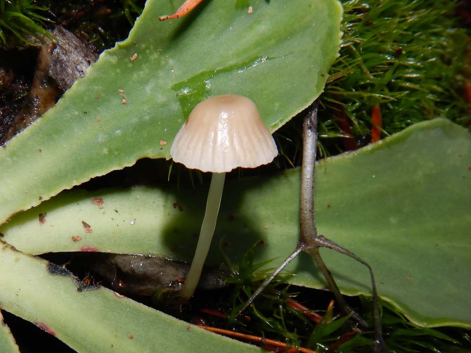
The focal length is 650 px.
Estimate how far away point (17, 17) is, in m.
0.131
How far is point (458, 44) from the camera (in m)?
0.158
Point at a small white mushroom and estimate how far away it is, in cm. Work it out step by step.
Position in the image: (220, 154)
Edge pixels: (185, 299), (235, 95)
Apparent span = sqrt((235 - 185)^2 + (299 - 95)^2) = 210 px
True span ≈ 3.4 cm
Distance = focal length * true span / apparent span = 650 * 3.4 / 210 = 10.5 cm
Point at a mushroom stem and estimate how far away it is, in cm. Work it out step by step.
Position in the image: (204, 234)
Edge pixels: (187, 298), (222, 172)
Apparent span = sqrt((222 - 187)^2 + (298 - 172)^2) = 131 px
True span ≈ 2.4 cm
Distance = focal length * true span / apparent span = 650 * 2.4 / 131 = 11.9 cm
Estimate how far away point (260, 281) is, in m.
0.130
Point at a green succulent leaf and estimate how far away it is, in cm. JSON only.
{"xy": [167, 86], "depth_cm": 12.7}
